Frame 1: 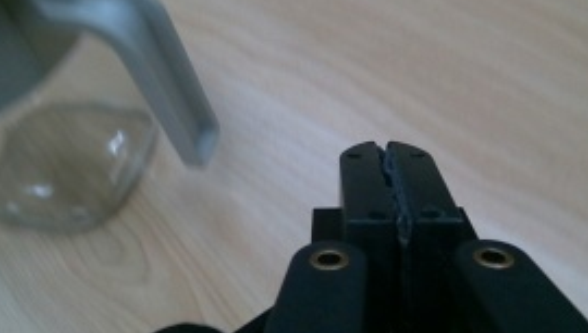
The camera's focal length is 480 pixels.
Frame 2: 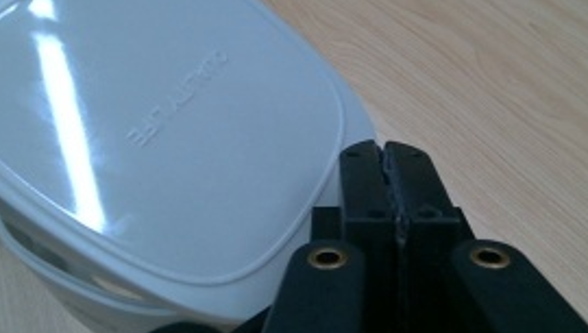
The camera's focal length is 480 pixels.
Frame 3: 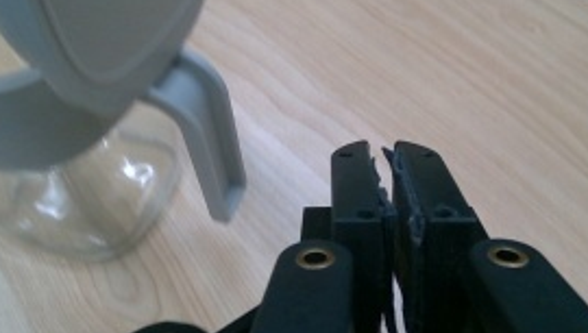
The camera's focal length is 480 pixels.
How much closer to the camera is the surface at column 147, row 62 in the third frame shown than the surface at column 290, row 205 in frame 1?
2.4 inches
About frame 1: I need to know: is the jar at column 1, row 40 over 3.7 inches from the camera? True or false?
true
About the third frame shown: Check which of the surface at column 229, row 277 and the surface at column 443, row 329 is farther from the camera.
the surface at column 229, row 277
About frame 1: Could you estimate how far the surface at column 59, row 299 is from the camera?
7.2 inches
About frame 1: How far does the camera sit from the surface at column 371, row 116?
8.7 inches
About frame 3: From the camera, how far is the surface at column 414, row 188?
3.3 inches
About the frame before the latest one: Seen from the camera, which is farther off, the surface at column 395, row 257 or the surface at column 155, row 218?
the surface at column 155, row 218
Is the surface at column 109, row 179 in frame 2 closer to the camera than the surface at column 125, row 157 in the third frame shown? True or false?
true
